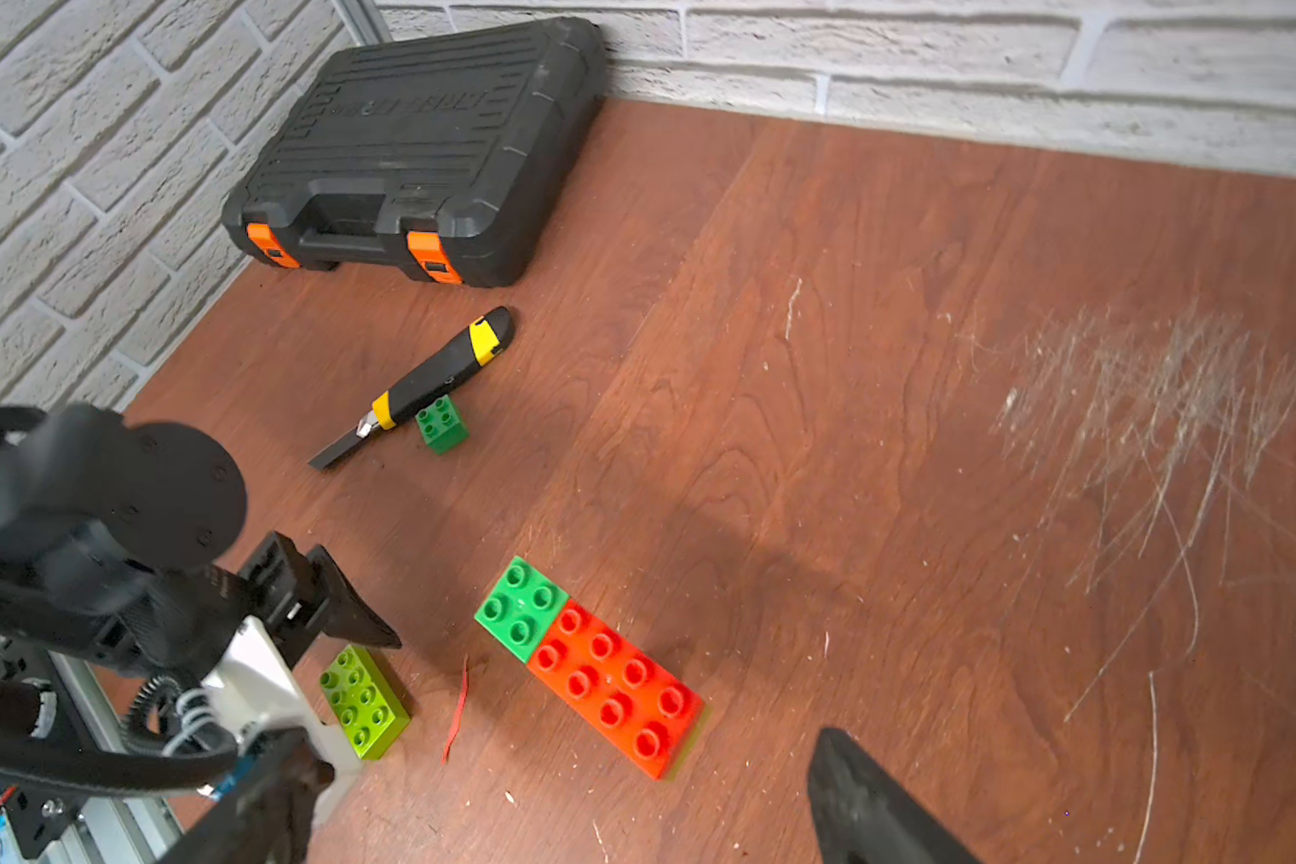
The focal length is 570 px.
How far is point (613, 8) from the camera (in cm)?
52.9
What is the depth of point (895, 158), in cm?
45.2
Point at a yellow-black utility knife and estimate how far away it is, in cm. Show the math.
Location: (430, 380)
Opposite edges: (319, 470), (512, 318)
Apparent size = sqrt((512 - 319)^2 + (470 - 318)^2) = 246 px
Physical size ≈ 20.3 cm
Depth = focal length * physical size / apparent size = 570 * 20.3 / 246 = 47.0 cm
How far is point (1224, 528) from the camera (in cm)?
28.8
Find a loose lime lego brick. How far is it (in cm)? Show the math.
Location: (365, 699)
Opposite edges: (337, 655), (390, 746)
Apparent size = sqrt((390 - 337)^2 + (746 - 655)^2) = 105 px
Physical size ≈ 6.8 cm
Depth = focal length * physical size / apparent size = 570 * 6.8 / 105 = 36.9 cm
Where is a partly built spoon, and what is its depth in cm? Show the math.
Location: (598, 679)
Opposite edges: (493, 590), (682, 742)
Apparent size = sqrt((682 - 493)^2 + (742 - 590)^2) = 243 px
Physical size ≈ 9.3 cm
Depth = focal length * physical size / apparent size = 570 * 9.3 / 243 = 21.8 cm
